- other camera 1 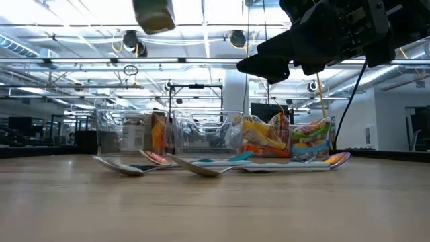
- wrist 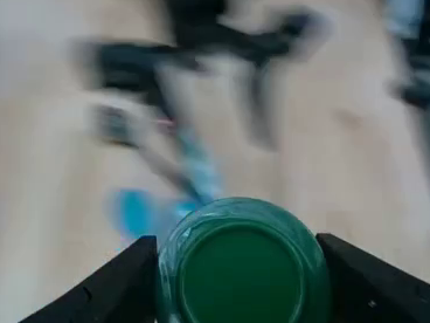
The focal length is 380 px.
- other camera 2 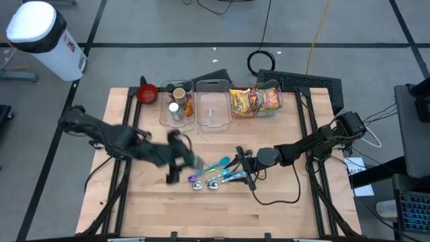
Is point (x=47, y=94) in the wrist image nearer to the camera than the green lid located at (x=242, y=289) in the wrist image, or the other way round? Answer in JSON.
{"result": "green lid located at (x=242, y=289) in the wrist image"}

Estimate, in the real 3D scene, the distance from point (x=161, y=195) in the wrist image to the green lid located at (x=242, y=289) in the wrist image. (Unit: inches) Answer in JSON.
{"result_in": 13.0}

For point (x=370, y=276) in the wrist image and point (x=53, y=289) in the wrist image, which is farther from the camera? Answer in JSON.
{"result": "point (x=53, y=289) in the wrist image"}

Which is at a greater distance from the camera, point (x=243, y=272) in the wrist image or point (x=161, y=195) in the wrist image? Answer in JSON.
{"result": "point (x=161, y=195) in the wrist image"}

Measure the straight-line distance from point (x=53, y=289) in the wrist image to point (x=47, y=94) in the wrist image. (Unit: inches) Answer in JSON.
{"result_in": 9.7}

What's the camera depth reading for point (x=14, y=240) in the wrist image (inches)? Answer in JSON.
{"result_in": 14.8}

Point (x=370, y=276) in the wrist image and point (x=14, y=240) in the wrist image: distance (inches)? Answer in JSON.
{"result_in": 15.2}

